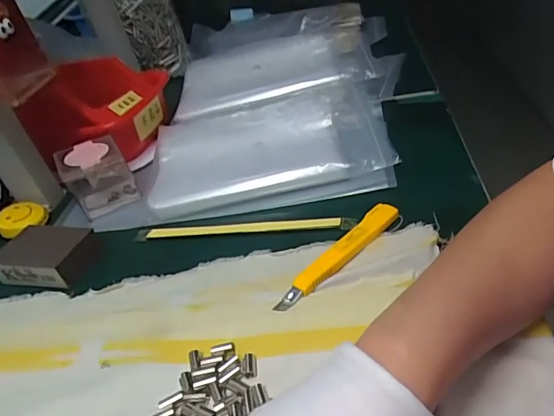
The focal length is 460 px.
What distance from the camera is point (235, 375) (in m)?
0.30

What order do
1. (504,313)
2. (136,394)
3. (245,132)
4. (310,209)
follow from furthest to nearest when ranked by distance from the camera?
(245,132) > (310,209) > (136,394) > (504,313)

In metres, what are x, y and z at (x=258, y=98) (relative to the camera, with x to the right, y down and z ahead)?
(-0.019, -0.136, 0.596)

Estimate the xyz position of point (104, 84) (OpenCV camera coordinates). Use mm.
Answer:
(-214, -158, 650)

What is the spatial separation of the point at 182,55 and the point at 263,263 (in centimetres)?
55.3

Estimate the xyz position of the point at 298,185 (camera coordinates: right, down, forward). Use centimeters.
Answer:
(2.3, -2.1, 44.8)

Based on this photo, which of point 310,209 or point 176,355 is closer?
point 176,355

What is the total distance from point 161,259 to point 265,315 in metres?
0.12

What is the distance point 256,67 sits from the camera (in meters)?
0.66

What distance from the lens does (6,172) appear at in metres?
0.51

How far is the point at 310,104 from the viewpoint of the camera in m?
0.53

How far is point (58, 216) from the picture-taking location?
543 millimetres

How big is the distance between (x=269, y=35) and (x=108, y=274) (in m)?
0.57

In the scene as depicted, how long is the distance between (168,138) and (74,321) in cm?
22.2

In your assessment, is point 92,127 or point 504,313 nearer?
point 504,313

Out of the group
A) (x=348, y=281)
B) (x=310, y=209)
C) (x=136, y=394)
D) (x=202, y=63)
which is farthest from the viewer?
(x=202, y=63)

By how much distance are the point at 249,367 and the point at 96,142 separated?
0.31 meters

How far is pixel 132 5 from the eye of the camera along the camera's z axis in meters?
0.79

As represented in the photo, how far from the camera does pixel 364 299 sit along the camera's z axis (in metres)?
0.32

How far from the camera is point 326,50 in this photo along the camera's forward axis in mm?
652

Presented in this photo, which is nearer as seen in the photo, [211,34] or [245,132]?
[245,132]

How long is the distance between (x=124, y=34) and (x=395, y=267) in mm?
629

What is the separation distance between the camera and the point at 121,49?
2.582ft
